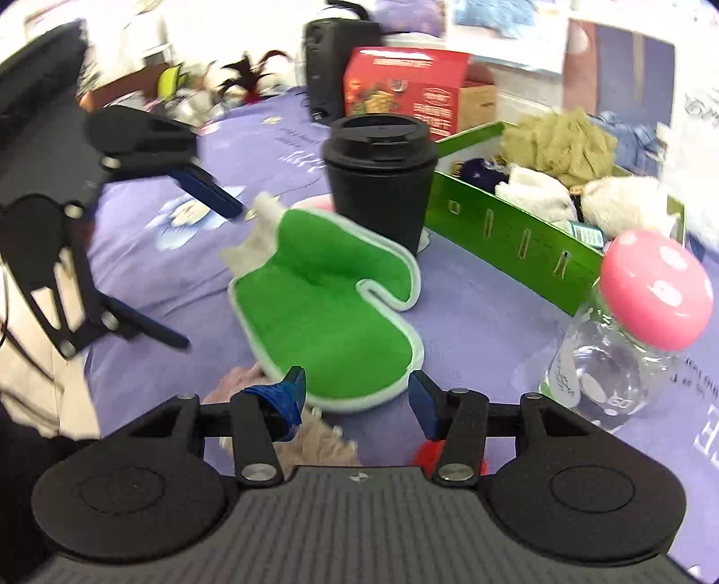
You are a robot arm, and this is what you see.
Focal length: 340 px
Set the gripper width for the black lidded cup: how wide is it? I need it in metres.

0.075

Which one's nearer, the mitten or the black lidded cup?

black lidded cup

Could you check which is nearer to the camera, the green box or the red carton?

green box

